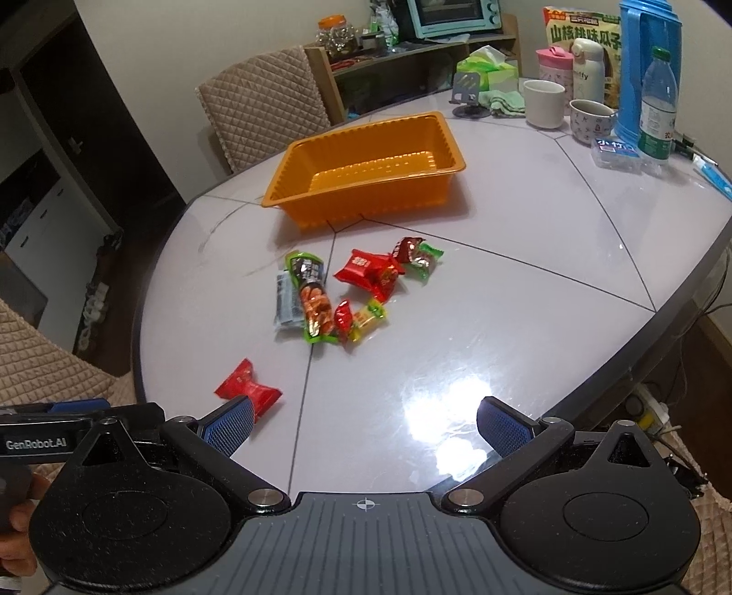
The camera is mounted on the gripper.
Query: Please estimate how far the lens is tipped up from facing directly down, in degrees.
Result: 42°
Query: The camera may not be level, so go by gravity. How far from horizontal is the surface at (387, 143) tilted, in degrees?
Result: 76°
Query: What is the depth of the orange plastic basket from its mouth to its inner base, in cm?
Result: 6.7 cm
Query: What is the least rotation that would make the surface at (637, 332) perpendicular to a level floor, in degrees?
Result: 90°
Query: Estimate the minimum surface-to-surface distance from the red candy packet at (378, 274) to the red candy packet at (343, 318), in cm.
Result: 3.1 cm
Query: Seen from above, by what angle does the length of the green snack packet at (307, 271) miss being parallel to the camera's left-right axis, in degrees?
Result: 78°
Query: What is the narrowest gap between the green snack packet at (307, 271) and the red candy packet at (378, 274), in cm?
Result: 1.3 cm
